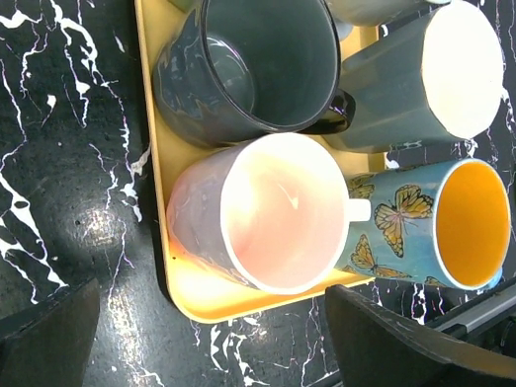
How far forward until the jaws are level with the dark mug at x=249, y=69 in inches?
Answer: 7.7 in
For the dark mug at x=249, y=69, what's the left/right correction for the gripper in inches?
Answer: 0.9 in to the right
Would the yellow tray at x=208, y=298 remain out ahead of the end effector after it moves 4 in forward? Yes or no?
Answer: no
